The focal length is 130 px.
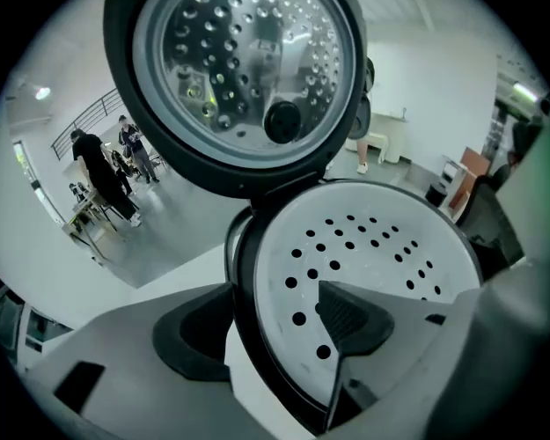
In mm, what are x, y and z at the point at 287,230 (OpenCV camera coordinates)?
(13, 10, 134)

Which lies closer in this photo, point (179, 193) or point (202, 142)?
point (202, 142)

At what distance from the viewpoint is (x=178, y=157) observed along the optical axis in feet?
0.26

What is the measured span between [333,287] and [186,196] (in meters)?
2.25

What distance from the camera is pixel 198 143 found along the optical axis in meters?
0.09

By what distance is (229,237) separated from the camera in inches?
6.04

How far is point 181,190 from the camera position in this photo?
1.96 m

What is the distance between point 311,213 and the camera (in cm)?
14.3

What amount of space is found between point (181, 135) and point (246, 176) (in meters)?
0.07

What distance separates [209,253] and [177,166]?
12.86 inches

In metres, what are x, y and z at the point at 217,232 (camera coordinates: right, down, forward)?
(-0.558, 0.125, 1.233)

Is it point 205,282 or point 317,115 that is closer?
point 317,115

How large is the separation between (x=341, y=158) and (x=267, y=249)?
91.67 inches

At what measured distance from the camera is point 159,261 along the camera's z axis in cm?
104.8

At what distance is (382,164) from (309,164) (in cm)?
247.4

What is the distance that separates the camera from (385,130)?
1.53 m

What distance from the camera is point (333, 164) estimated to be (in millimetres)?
1806

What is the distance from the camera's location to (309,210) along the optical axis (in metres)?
0.15

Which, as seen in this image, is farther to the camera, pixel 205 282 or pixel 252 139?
pixel 205 282

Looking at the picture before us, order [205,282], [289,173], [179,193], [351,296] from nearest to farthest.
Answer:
[351,296], [289,173], [205,282], [179,193]

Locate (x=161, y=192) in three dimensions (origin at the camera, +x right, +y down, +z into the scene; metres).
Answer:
(-2.191, -0.534, 2.082)

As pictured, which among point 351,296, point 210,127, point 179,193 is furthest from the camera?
point 179,193

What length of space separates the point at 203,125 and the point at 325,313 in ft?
0.55
